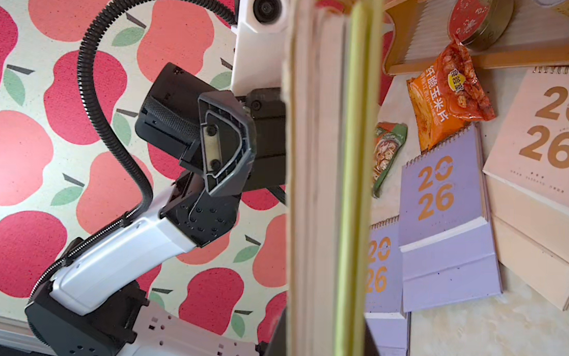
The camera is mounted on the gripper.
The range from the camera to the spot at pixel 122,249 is 14.9 inches.
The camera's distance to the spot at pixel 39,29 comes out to 27.9 inches.
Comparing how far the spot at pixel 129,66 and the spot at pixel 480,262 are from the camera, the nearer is the spot at pixel 480,262.
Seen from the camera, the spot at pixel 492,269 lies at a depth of 14.9 inches.
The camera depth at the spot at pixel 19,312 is 34.4 inches.
